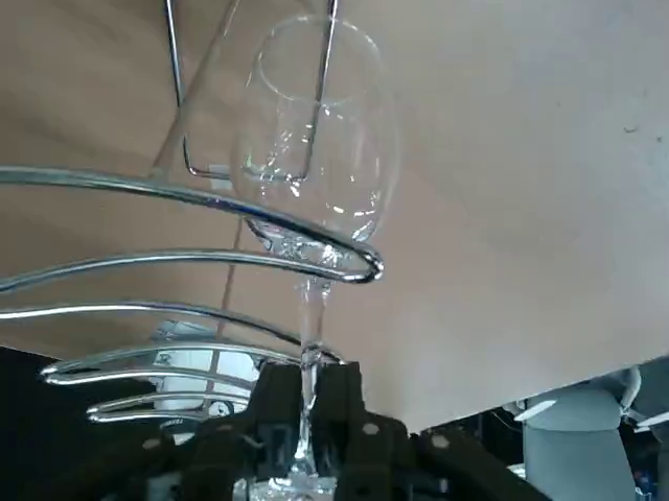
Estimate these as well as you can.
Prompt: Find the depth of point 423,102.
Response: 35.0cm

Prompt: I need the actual distance from point 115,126 to point 125,21, not the on-screen one.
Response: 9.9cm

Prompt: Say how far point 423,102 is from point 69,94.
Response: 30.2cm

Prompt: Point 69,94 vs point 524,195: is the first one farther from the camera?
Response: nope

Prompt: Compared with point 125,21, is point 19,247 closer to the camera?
Response: nope

Prompt: For this image, determine the depth of point 179,271.
Response: 53.6cm

Prompt: camera to point 115,126 distance pls
Response: 36.4cm

Prompt: Between point 179,271 and point 524,195, how far is it?
Response: 43.3cm

